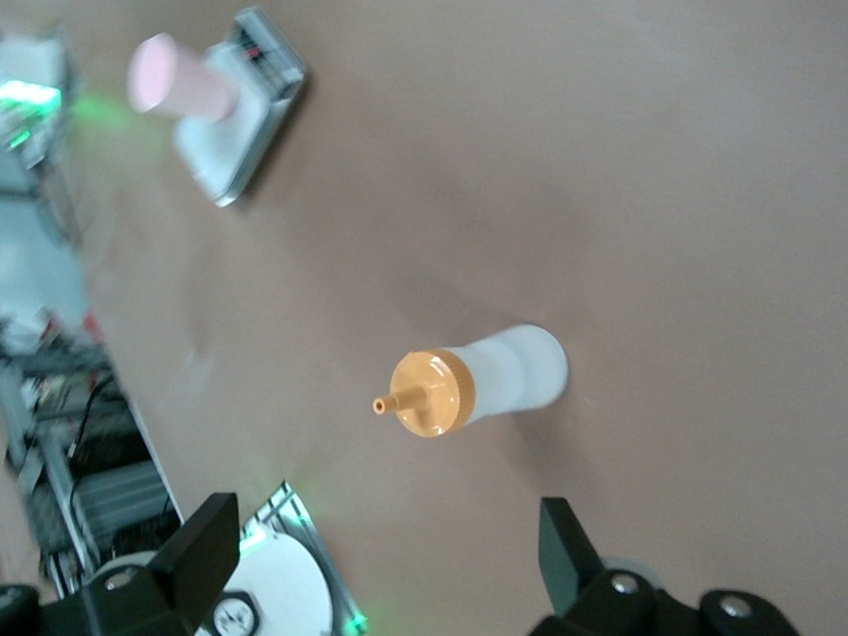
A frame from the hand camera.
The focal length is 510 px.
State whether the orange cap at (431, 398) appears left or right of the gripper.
Hmm, right.

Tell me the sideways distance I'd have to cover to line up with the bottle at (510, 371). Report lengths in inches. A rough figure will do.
It's 3 in to the right.

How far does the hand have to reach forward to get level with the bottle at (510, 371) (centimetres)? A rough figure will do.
About 19 cm along the axis.

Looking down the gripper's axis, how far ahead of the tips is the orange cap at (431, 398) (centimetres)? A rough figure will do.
14 cm or so.

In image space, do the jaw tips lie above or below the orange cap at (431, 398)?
The jaw tips appear below the orange cap at (431, 398) in the image.

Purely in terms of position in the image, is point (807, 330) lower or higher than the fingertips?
Point (807, 330) is higher in the image.

